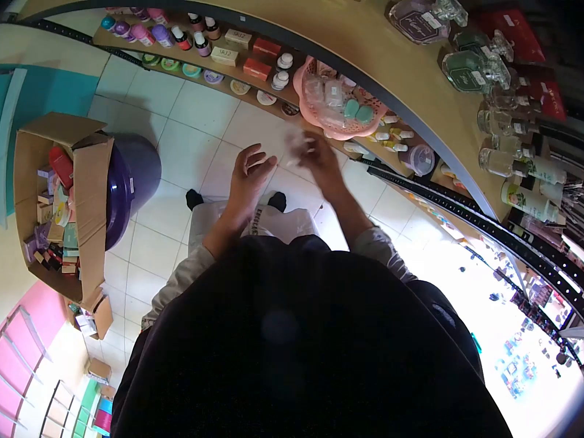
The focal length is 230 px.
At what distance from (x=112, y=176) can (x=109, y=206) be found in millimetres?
108

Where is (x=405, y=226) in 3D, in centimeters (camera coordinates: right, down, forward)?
(74.0, 4.2, 132.5)

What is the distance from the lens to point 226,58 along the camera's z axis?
42.0 cm

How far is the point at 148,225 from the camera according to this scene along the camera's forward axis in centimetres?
102.7

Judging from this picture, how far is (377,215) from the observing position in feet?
4.220

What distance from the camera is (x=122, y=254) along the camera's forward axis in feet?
3.614

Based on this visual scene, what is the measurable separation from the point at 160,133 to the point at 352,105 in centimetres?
88.0

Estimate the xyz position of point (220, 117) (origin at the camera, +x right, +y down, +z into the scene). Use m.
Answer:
(-0.320, -0.471, 0.925)

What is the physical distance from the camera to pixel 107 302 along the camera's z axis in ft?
3.752

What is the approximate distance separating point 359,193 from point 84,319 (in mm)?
2060

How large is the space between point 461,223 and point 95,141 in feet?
5.026

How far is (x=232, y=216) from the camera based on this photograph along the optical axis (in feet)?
1.129

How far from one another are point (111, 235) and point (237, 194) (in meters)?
0.618

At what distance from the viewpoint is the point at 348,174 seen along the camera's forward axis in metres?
1.167

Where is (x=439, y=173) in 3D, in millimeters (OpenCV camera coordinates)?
(589, -183, 740)

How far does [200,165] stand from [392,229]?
1176 millimetres

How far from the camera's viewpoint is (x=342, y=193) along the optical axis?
39.2 centimetres

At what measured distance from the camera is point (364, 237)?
0.370 meters
